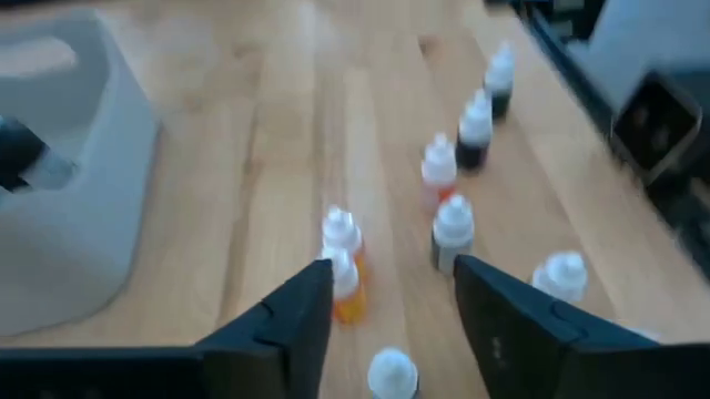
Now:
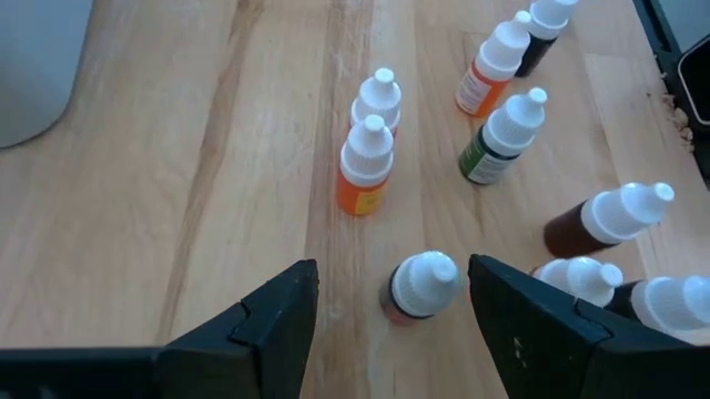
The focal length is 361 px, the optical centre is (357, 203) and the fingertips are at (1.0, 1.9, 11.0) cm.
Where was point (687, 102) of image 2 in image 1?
[628, 156]
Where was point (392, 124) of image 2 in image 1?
[353, 247]
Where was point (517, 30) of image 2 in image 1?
[440, 151]
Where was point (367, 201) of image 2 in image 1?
[349, 310]
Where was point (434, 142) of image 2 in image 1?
[407, 245]
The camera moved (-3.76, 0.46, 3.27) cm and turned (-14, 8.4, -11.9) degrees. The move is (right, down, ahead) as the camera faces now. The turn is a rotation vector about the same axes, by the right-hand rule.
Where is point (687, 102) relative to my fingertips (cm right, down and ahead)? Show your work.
Same point in image 1: (628, 156)
Lens distortion: small
Corrected for the turn = (628, 156) rotated by (14, -8.4, 11.9) degrees = (575, 122)
Disparity in x = 575 - 687 = -112 px
Pixels from centre = 575 - 357 = 218 px
Depth = (focal length * move right - pixels from centre * move ahead) / disparity = (361 * (-3.76) - 218 * 3.27) / (-112) = (-1357.36 - 712.86) / (-112) = -2070.22 / (-112) = 18.5 cm
Right of the camera ~ 17.1 cm
Down from the camera ~ -5.3 cm
From the fingertips = (right, down, depth) - fingertips = (17.1, -5.3, 18.5) - (1.0, 1.9, 11.0) = (16.1, -7.2, 7.5) cm
Between the fingers? no
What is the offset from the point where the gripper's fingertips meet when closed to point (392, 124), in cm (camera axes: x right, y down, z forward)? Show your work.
Same point in image 1: (353, 247)
Lens distortion: small
Corrected for the turn = (353, 247) rotated by (14, -8.4, 11.9) degrees = (300, 151)
Disparity in x = 300 - 392 = -92 px
Pixels from centre = 300 - 357 = -57 px
Depth = (focal length * move right - pixels from centre * move ahead) / disparity = (361 * (-3.76) - (-57) * 3.27) / (-92) = (-1357.36 - (-186.39)) / (-92) = -1170.97 / (-92) = 12.7 cm
Right of the camera = (x - centre x) * depth / focal length = (392 - 357) * 12.7 / 361 = 1.2 cm
Down from the camera = (y - centre y) * depth / focal length = (124 - 203) * 12.7 / 361 = -2.8 cm
From the fingertips = (right, down, depth) - fingertips = (1.2, -2.8, 12.7) - (1.0, 1.9, 11.0) = (0.2, -4.7, 1.7) cm
Between the fingers? no
